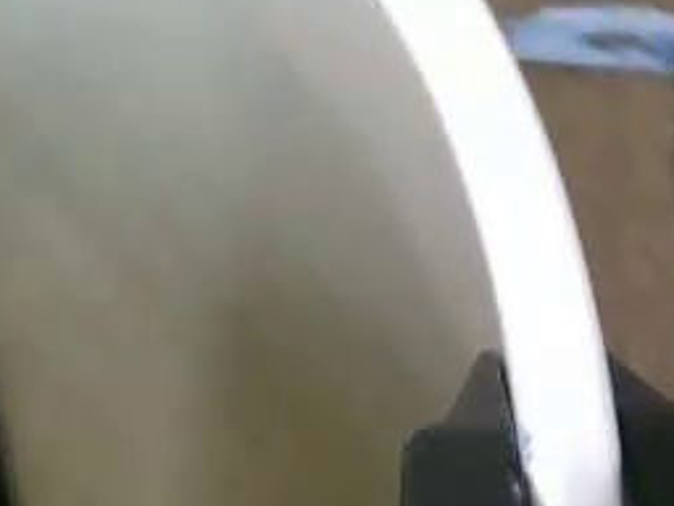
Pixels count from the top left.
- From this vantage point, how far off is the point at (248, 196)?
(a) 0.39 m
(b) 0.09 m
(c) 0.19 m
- c
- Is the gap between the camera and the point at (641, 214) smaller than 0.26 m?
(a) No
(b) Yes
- a
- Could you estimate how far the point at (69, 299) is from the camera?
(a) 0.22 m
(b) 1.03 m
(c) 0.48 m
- a
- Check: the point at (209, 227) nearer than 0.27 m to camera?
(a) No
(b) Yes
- b
